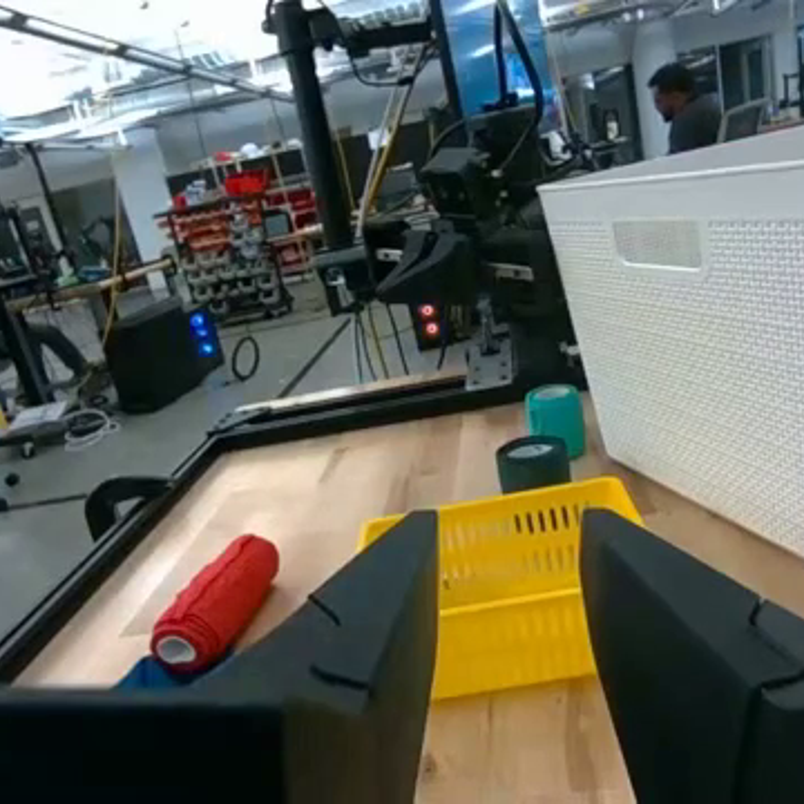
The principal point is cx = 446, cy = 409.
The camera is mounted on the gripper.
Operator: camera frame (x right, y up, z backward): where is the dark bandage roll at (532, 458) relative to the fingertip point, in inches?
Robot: (1.9, -0.5, -14.6)
